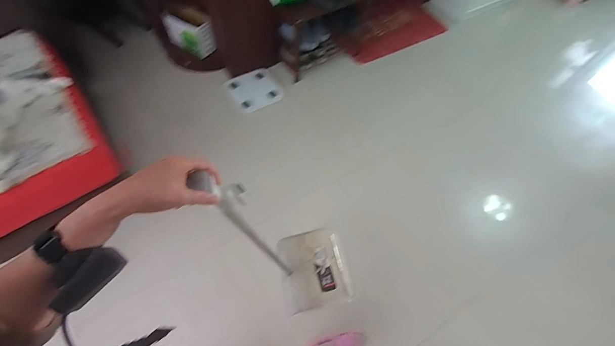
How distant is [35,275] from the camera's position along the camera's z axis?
0.30 meters

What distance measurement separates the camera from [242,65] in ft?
6.09

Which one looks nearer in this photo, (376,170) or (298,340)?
(298,340)

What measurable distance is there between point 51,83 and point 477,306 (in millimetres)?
1958

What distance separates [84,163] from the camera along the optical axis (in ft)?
3.51

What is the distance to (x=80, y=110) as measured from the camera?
3.725 feet

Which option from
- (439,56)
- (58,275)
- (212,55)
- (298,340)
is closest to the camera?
(58,275)

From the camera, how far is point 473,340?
1.19 meters

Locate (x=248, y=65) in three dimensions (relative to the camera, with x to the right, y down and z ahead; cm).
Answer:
(-37.3, -68.4, 186.3)

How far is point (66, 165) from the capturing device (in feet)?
3.35

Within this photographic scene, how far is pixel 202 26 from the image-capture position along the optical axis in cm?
168.8

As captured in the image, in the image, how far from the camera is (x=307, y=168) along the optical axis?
6.647 feet

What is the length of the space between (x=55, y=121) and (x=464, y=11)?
2.51 metres

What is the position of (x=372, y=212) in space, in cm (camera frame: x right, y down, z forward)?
(40.4, 24.7, 182.6)

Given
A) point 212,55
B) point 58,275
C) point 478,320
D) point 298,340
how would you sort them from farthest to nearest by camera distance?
point 212,55
point 478,320
point 298,340
point 58,275

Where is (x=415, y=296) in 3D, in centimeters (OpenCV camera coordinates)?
(53.2, 60.4, 144.1)

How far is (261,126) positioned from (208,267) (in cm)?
105.3

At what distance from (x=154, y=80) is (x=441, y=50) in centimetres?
198.0

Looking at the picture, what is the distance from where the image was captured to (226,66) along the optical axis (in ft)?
6.14

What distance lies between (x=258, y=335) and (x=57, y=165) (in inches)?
35.20

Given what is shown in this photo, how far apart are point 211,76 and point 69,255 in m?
1.72

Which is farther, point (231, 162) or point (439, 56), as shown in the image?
point (439, 56)
